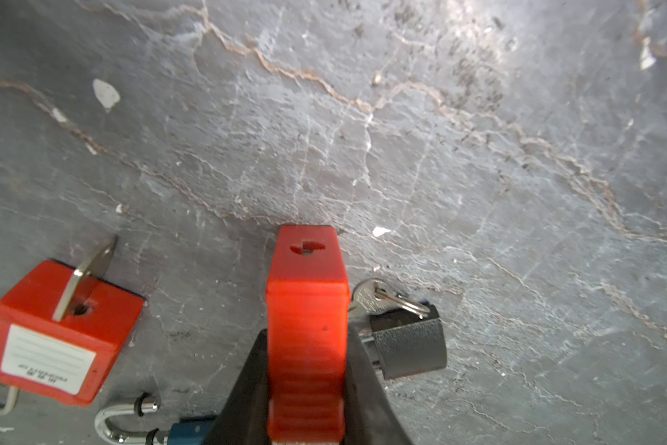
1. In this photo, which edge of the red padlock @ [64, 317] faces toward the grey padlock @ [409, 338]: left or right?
Right.
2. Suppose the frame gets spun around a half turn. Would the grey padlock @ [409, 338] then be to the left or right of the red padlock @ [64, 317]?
Left.
